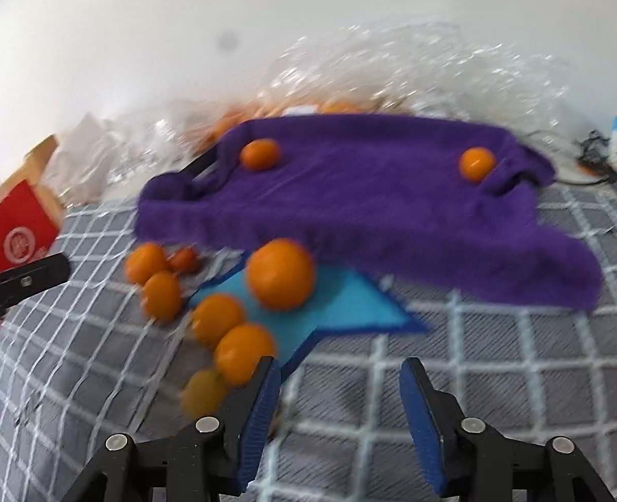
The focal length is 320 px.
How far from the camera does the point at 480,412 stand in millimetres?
118

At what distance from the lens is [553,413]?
0.340 feet

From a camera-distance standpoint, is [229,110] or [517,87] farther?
[229,110]

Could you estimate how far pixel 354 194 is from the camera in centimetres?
26.8

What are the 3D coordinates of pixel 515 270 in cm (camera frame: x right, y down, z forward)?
(11.6, 0.8, 15.0)

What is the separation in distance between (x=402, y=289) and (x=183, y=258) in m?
0.16

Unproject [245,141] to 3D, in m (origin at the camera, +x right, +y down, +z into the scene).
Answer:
(-0.082, -0.142, 0.385)

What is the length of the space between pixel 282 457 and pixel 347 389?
48mm

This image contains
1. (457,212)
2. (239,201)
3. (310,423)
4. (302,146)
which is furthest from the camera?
(302,146)

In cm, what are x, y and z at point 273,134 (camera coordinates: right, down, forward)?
(-4.7, -15.1, 38.7)

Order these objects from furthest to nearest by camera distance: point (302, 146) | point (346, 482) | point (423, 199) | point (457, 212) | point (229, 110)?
point (229, 110)
point (302, 146)
point (423, 199)
point (457, 212)
point (346, 482)

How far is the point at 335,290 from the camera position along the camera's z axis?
198mm

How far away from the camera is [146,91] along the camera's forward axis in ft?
1.82

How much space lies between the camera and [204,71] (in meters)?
0.50

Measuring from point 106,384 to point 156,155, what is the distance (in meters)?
0.33

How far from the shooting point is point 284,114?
413mm

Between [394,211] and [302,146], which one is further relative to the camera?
[302,146]

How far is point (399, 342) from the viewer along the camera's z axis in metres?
0.16

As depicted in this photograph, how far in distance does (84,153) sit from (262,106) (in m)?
0.40

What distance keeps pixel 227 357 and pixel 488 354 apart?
13.7 centimetres

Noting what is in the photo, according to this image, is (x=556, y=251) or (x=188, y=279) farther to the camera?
(x=188, y=279)

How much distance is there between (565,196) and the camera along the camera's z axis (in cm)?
21.9

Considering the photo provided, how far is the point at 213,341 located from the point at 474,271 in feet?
0.51
